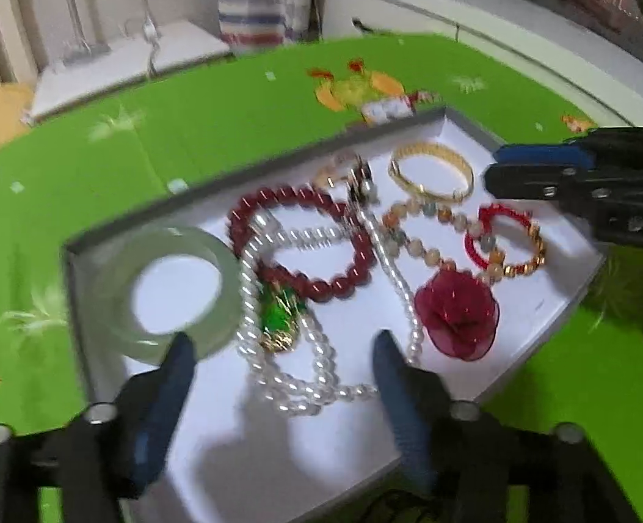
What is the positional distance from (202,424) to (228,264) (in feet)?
0.256

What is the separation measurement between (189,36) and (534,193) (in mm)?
1046

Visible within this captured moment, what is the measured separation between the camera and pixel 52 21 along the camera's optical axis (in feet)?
2.460

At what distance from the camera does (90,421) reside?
6.6cm

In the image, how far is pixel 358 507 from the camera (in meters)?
0.131

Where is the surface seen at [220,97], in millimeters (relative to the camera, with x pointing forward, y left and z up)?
(327, 94, 157)

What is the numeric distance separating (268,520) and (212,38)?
1061mm

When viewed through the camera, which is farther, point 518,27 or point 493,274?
point 518,27

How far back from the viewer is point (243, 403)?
156mm

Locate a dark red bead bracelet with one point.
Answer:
(298, 242)

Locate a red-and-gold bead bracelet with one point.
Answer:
[505,239]

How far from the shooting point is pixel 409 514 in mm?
129

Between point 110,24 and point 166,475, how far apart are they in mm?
1271

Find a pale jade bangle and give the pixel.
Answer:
[162,294]

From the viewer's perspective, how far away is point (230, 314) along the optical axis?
171 millimetres

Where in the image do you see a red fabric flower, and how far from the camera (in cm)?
[457, 312], 16.7 cm

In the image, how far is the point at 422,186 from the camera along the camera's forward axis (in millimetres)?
250

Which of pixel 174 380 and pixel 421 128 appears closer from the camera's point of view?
pixel 174 380

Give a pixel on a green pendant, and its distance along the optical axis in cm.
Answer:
(278,318), 17.6 cm

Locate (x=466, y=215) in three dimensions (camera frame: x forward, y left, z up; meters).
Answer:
(0.235, -0.096, 0.029)

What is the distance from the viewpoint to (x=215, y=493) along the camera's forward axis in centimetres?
13.0

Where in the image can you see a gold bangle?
(432,171)

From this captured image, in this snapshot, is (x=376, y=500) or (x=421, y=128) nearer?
(x=376, y=500)
